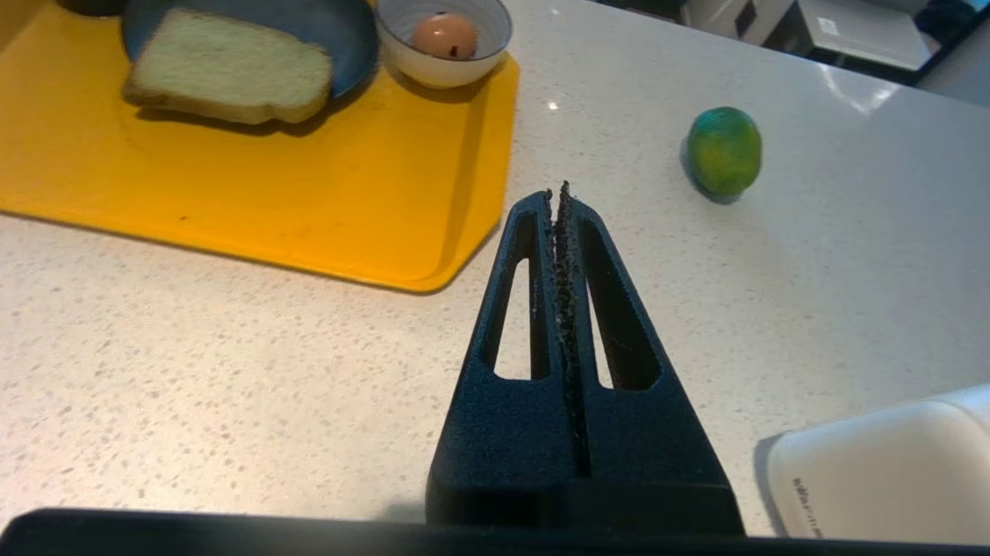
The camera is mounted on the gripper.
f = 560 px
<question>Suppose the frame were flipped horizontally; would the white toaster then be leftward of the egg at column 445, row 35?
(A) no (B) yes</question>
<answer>(B) yes</answer>
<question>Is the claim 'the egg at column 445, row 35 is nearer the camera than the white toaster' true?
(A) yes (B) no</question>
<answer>(B) no</answer>
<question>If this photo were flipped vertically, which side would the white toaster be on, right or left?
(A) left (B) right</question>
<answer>(B) right</answer>
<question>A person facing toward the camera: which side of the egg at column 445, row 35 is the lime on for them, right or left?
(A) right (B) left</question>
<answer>(B) left</answer>
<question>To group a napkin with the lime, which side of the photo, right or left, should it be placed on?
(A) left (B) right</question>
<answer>(B) right</answer>
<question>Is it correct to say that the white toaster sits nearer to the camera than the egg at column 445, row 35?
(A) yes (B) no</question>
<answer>(A) yes</answer>
